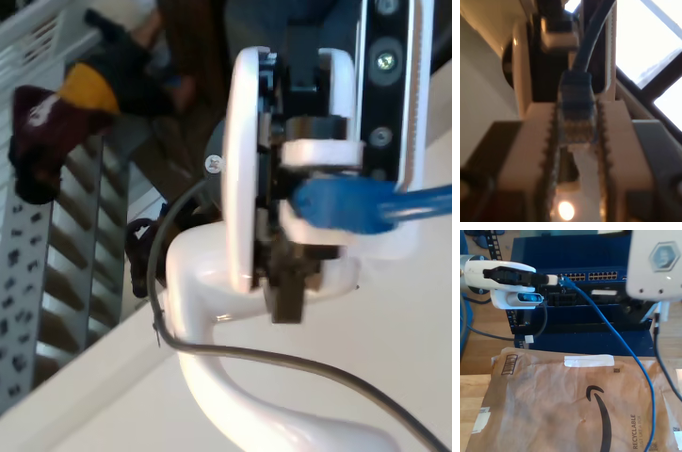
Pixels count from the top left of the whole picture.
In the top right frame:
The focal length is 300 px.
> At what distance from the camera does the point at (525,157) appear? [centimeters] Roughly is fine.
8 centimeters.
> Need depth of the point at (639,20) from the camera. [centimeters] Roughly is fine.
242 centimeters.
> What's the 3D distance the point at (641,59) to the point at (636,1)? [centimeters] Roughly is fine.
46 centimeters.
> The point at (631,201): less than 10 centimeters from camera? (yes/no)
Yes.
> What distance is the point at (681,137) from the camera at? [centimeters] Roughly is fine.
237 centimeters.
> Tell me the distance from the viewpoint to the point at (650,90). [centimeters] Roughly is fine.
233 centimeters.
